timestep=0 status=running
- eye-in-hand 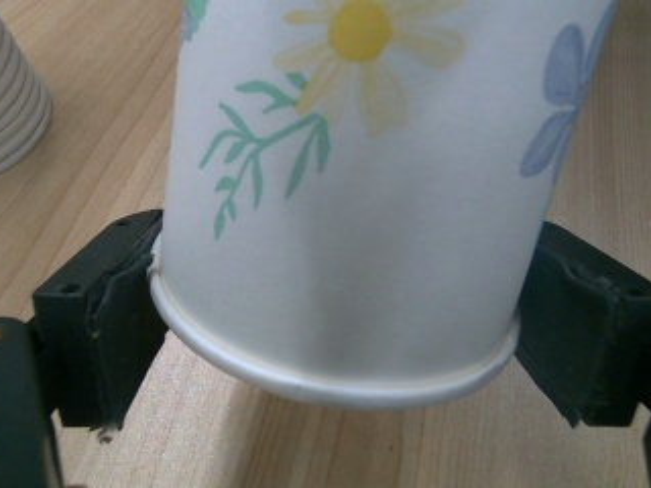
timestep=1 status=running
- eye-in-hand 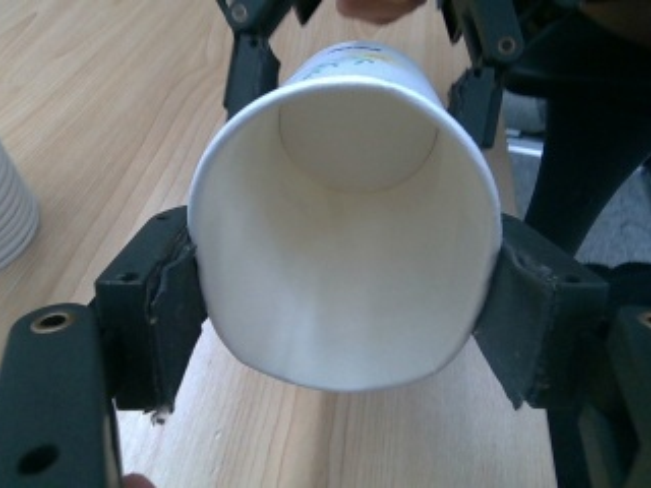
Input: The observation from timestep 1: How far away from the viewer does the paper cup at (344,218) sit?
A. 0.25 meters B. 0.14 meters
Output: B.
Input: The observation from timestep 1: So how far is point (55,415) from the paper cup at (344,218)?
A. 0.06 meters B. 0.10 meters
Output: B.
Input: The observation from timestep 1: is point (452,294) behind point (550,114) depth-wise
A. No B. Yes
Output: A.
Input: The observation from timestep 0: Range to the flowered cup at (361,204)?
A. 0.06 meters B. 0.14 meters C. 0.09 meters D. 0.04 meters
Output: A.
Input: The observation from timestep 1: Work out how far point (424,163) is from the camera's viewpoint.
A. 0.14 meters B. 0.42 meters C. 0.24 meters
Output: A.
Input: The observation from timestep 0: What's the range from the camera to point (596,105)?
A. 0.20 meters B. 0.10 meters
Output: A.
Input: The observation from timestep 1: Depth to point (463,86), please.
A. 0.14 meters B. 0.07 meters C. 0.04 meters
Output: A.
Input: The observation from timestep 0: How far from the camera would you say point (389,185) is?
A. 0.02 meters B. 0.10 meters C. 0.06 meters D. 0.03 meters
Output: C.
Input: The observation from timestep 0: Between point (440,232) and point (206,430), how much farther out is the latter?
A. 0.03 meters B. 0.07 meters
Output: B.
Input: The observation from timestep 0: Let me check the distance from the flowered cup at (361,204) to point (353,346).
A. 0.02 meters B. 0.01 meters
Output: A.
